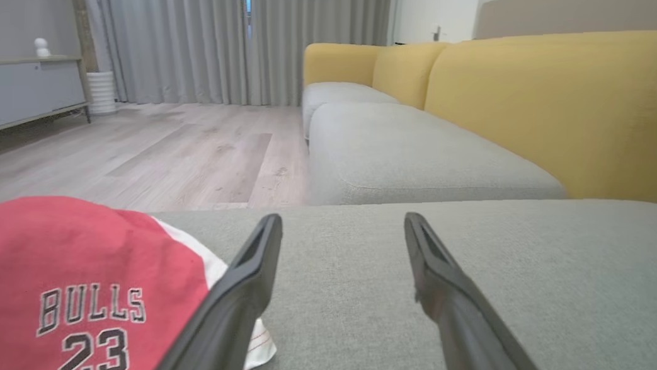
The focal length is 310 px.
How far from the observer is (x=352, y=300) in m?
0.257

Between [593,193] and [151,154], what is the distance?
199.1 cm

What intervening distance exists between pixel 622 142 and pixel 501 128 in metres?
0.395

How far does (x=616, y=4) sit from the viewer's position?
919mm

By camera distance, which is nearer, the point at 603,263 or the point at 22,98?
the point at 603,263

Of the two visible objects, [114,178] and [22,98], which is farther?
[22,98]

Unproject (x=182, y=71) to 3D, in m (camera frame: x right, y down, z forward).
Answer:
(-1.547, -1.208, 3.382)

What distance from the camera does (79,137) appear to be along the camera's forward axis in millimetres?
2092

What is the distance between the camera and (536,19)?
1.270 m

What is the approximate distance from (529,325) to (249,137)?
217.4 cm

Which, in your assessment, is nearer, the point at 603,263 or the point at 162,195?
the point at 603,263

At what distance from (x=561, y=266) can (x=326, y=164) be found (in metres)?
0.574

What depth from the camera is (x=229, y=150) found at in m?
1.930

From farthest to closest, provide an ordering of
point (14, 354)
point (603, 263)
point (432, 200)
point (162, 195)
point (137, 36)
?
1. point (137, 36)
2. point (162, 195)
3. point (432, 200)
4. point (603, 263)
5. point (14, 354)

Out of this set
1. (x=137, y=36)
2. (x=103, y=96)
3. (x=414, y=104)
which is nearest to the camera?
(x=414, y=104)

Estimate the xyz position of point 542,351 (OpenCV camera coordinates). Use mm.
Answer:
(157, 123, 211)

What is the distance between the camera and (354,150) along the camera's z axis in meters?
0.778

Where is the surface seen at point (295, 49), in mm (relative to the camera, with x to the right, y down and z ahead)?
(-348, -1459, 3403)

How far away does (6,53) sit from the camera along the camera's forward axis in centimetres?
208.0

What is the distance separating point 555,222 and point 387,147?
1.424 feet

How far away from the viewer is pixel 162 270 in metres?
0.236

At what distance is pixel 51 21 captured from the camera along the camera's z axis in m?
2.466

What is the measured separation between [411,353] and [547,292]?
0.154 metres
